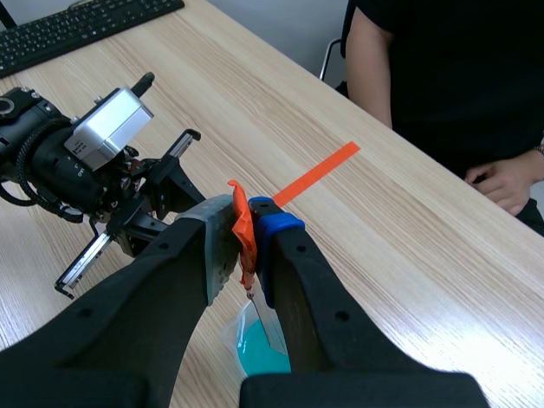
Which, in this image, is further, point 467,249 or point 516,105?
point 516,105

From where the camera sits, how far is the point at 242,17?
870 millimetres

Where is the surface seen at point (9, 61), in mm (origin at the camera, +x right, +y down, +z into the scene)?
(-475, -257, 607)

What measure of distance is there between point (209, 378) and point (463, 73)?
1.743 ft

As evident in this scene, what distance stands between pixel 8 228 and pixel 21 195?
0.051 meters

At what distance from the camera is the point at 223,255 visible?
0.115m

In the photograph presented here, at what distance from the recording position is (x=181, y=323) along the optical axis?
9.3cm

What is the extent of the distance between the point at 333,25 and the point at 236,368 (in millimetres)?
862

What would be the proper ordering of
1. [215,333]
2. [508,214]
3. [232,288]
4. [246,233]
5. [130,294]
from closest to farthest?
1. [130,294]
2. [246,233]
3. [215,333]
4. [232,288]
5. [508,214]

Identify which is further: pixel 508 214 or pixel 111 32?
pixel 111 32

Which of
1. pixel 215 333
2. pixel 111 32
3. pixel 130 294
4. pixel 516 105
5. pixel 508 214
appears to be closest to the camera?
pixel 130 294

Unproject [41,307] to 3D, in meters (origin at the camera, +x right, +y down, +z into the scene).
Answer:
(-0.266, 0.120, 0.388)

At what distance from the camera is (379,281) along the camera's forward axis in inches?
15.63

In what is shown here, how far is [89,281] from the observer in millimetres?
403

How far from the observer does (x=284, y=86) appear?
578 millimetres

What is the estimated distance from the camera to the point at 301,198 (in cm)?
45.8

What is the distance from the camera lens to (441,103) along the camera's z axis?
1.781ft

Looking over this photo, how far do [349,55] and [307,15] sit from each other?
1.162ft

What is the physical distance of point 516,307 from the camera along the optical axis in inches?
14.79

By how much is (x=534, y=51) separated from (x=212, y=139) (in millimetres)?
460

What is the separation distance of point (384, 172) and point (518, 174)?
315 millimetres

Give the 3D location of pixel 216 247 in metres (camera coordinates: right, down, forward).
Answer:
(-0.018, 0.014, 0.110)
